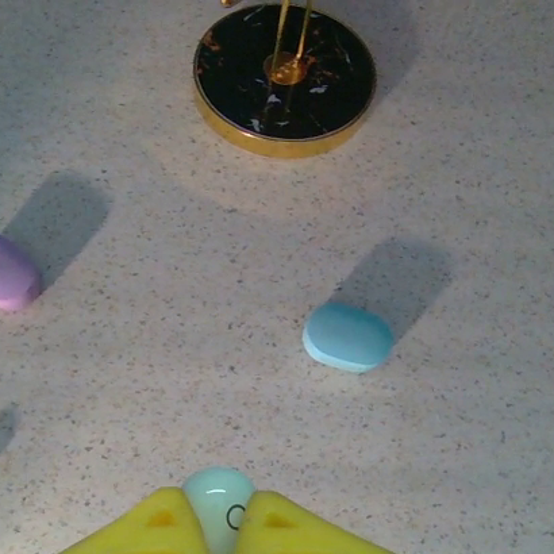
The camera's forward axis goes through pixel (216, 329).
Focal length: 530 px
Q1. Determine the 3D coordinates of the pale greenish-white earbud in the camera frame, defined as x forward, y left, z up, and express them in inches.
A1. (3.4, 0.0, -1.1)

